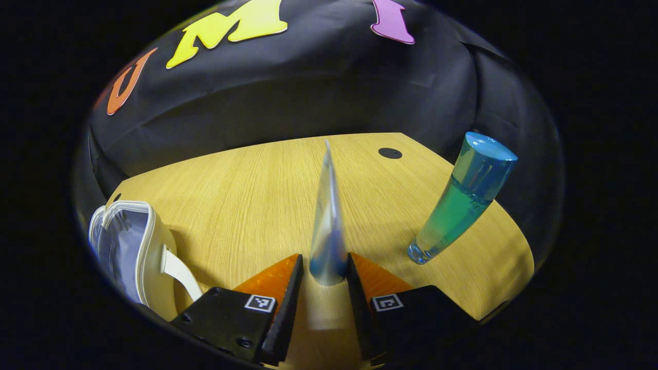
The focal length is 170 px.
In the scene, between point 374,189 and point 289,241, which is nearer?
point 289,241

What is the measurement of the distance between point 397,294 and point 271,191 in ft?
0.71

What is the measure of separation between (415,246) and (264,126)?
1.367ft

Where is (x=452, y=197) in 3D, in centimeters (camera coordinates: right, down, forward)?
(8.3, 0.8, 8.7)

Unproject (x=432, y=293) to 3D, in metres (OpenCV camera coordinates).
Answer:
(0.058, 0.067, 0.059)

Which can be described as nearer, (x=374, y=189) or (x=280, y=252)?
(x=280, y=252)

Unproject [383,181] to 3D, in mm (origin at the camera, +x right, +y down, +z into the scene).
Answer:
(90, -12, 254)

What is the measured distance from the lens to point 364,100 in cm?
37.5

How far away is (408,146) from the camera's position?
1.225 ft

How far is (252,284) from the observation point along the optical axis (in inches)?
3.25

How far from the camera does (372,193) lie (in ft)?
0.76

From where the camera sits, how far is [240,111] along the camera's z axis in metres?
0.32

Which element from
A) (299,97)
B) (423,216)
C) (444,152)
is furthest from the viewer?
(444,152)

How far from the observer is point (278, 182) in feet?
0.84

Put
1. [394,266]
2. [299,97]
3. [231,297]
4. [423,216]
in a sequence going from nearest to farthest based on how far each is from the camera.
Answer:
1. [231,297]
2. [394,266]
3. [423,216]
4. [299,97]

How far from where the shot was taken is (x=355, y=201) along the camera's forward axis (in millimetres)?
217

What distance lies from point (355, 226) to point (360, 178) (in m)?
0.11

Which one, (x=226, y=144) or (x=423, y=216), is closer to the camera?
(x=423, y=216)

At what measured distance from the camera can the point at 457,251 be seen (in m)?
0.14

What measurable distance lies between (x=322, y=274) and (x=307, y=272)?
28 mm

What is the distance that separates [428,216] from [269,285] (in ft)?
0.67

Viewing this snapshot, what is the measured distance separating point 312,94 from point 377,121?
7.97 inches

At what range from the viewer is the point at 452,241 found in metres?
0.10
